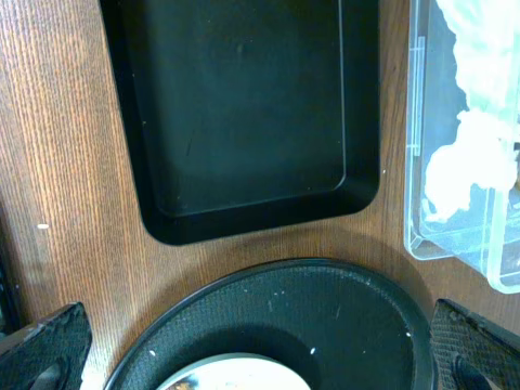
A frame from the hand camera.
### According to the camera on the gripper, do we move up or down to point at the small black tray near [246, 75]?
up

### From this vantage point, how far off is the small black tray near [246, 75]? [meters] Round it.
roughly 0.28 m

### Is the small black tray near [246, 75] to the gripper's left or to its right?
left

